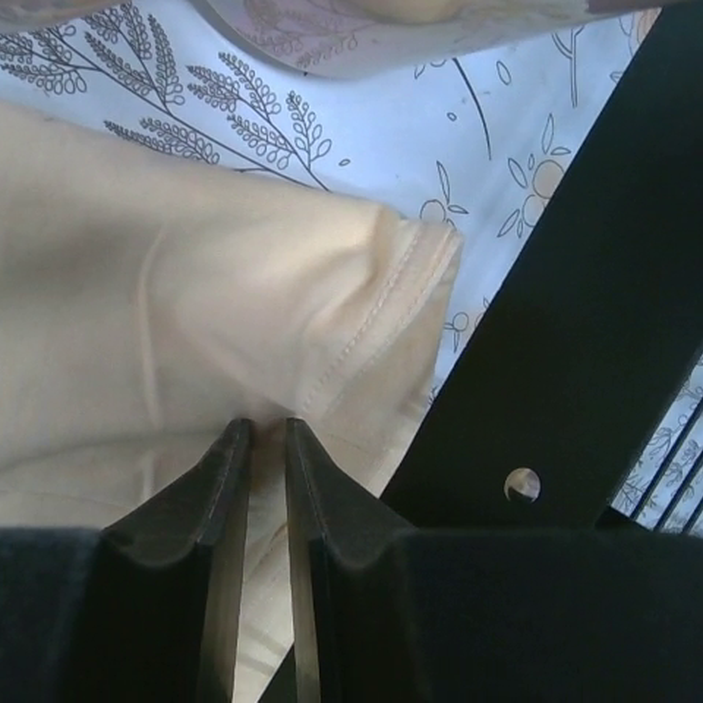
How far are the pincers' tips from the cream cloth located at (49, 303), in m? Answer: 0.062 m, roughly.
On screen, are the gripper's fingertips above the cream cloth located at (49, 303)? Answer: No.
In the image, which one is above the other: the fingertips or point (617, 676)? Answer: The fingertips appear above point (617, 676) in the image.
